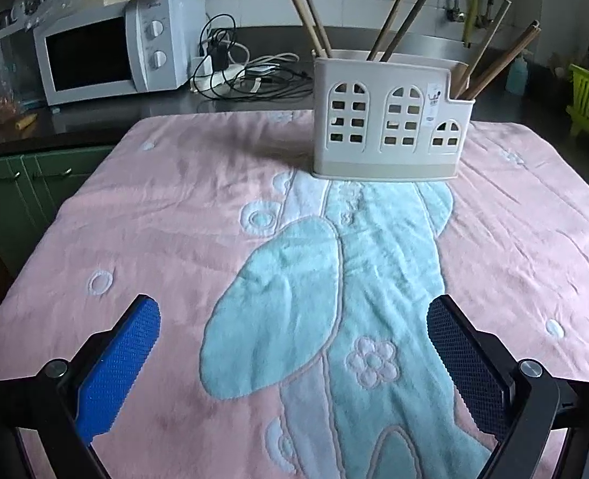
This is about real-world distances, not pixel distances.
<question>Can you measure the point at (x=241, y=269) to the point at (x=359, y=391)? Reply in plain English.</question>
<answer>The straight-line distance between the point at (x=241, y=269) and the point at (x=359, y=391) is 14.0 centimetres.</answer>
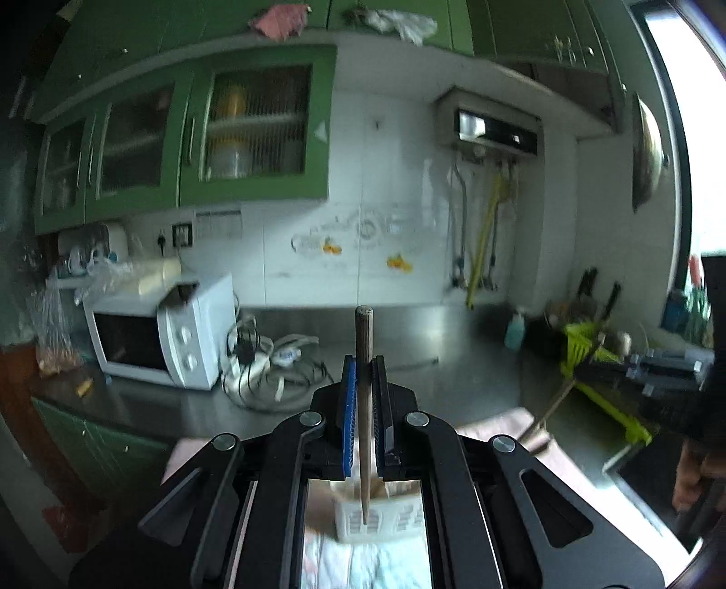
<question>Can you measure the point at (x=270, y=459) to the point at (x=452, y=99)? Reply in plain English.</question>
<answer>The straight-line distance between the point at (x=270, y=459) and the point at (x=452, y=99) is 96.6 centimetres.</answer>
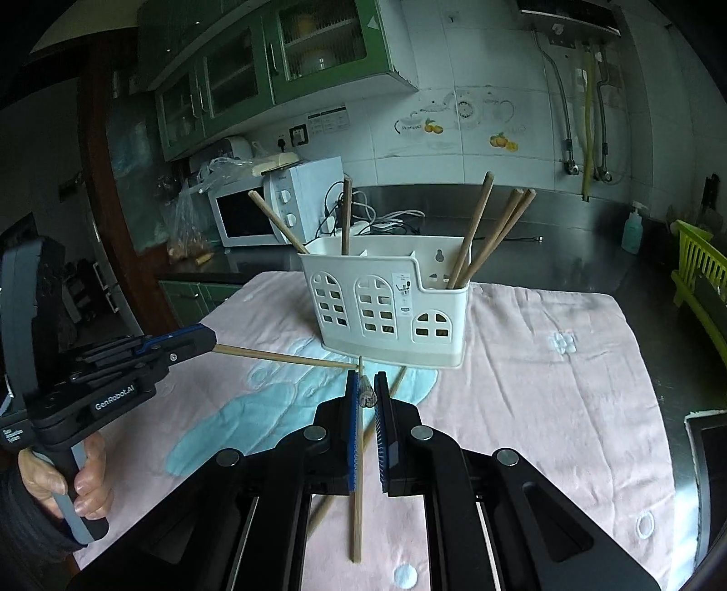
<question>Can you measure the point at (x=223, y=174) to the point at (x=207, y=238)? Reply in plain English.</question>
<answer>The straight-line distance between the point at (x=223, y=174) and the point at (x=207, y=238) is 37.6 centimetres.</answer>
